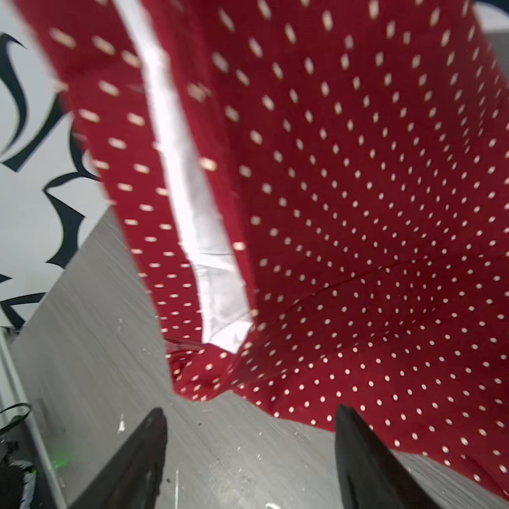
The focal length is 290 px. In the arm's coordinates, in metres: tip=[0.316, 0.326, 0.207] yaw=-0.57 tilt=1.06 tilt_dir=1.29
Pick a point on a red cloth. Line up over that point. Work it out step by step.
Red cloth: pixel (427, 257)
Going straight down, the gripper lands at: (353, 427)
Offset right in the image ≈ 0.084 m
Offset up in the image ≈ 0.105 m
Image right, in the arm's axes = (cos(yaw), sin(yaw)) = (cos(-0.57), sin(-0.57)) = (0.842, -0.540)
Image up, in the arm's axes = (-sin(yaw), cos(yaw)) = (0.540, 0.842)
Move = offset right × image right + offset up × image up = 0.084 × (0.842, -0.540) + 0.105 × (0.540, 0.842) = (0.127, 0.043) m
New position = tip + move = (0.316, 0.326) + (0.127, 0.043) = (0.443, 0.369) m
Distance to move = √(0.127² + 0.043²) = 0.134 m
Lined up to begin with (within 0.02 m)? 0.134 ≥ 0.02, so no
